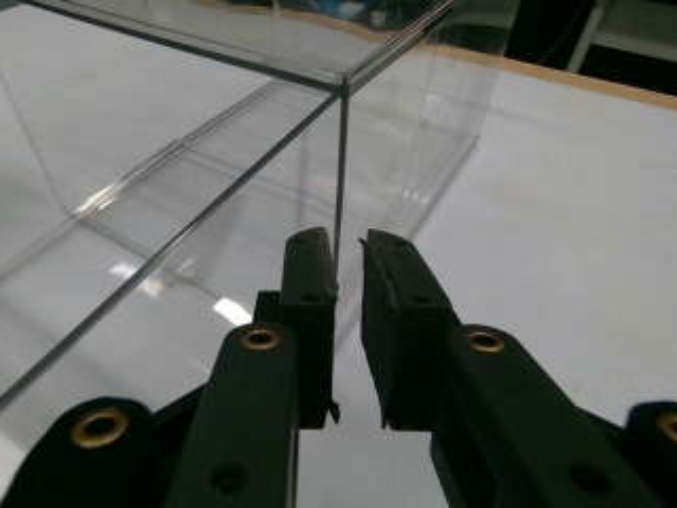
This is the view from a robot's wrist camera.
- camera range to the surface at (x=553, y=314) (cm): 21
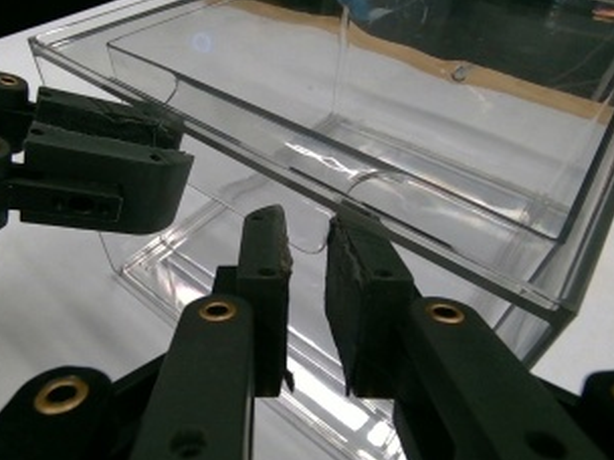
- camera range to the surface at (x=433, y=440) (cm): 6
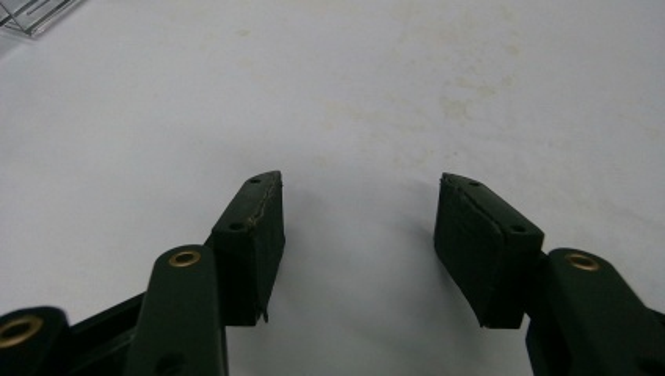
- camera range to the surface at (x=275, y=234) (cm): 9
